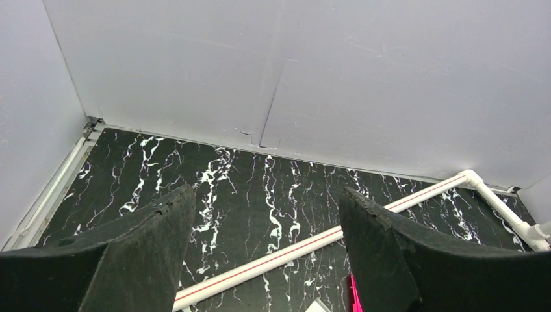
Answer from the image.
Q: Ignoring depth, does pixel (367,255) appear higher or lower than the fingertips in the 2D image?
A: lower
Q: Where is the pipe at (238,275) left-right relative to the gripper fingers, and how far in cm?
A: left: 5.1cm
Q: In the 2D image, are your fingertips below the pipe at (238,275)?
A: no
